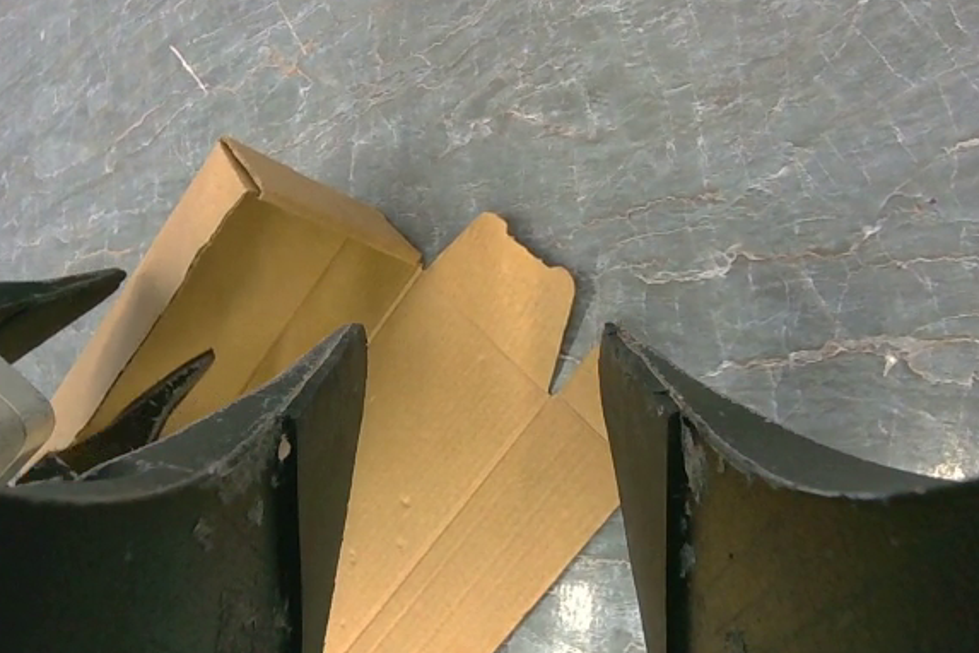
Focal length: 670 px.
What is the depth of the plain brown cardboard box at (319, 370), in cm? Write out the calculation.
Actual size ≈ 21.6 cm
Edge pixels: (155, 240), (565, 565)
Size in pixels = √((565 − 155)² + (565 − 240)²) = 523 px
Depth = focal length × actual size ÷ size in pixels = 670 × 21.6 ÷ 523 = 27.7 cm
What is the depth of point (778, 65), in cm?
26.2
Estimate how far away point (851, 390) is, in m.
0.227
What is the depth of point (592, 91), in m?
0.301
